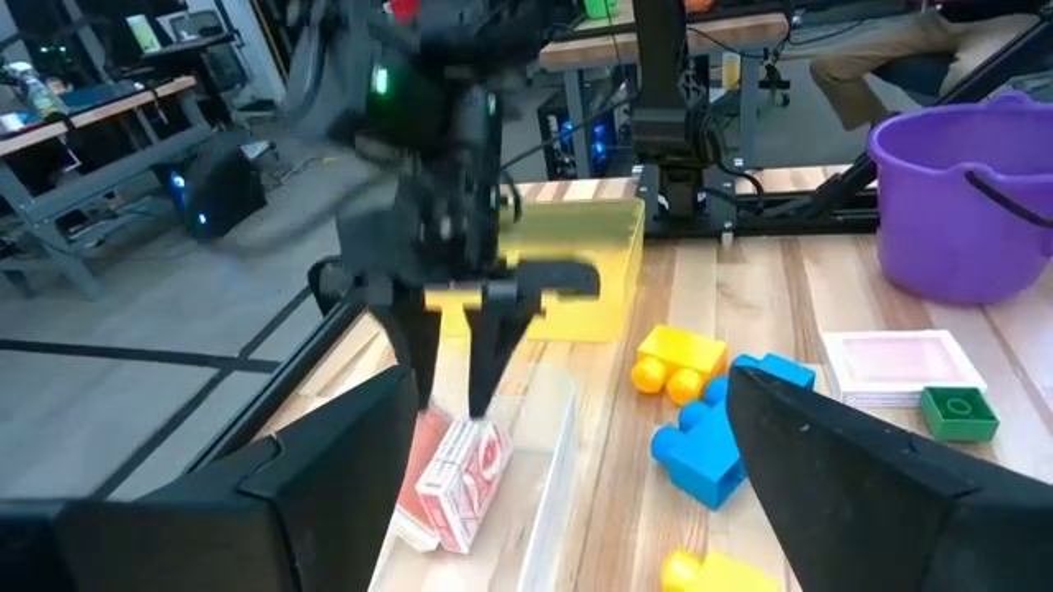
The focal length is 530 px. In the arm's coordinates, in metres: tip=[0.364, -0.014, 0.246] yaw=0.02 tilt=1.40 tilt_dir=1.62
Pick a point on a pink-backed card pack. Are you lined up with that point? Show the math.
Pink-backed card pack: at (886, 362)
Going straight down, the gripper lands: below the picture
Offset right in the picture ≈ 0.227 m
Offset up in the picture ≈ 0.240 m
Picture right, in the arm's axes = (cos(yaw), sin(yaw)) = (cos(0.02), sin(0.02)) = (1.000, 0.020)
Picture up, in the arm's axes = (-sin(yaw), cos(yaw)) = (-0.020, 1.000)
Move = offset right × picture right + offset up × picture up = 0.227 × (1.000, 0.020) + 0.240 × (-0.020, 1.000) = (0.222, 0.245) m
Target = tip + move = (0.364, -0.014) + (0.222, 0.245) = (0.586, 0.231) m
Distance to move = √(0.222² + 0.245²) = 0.331 m
Lined up (within 0.02 m)? 0.331 ≥ 0.02, so no
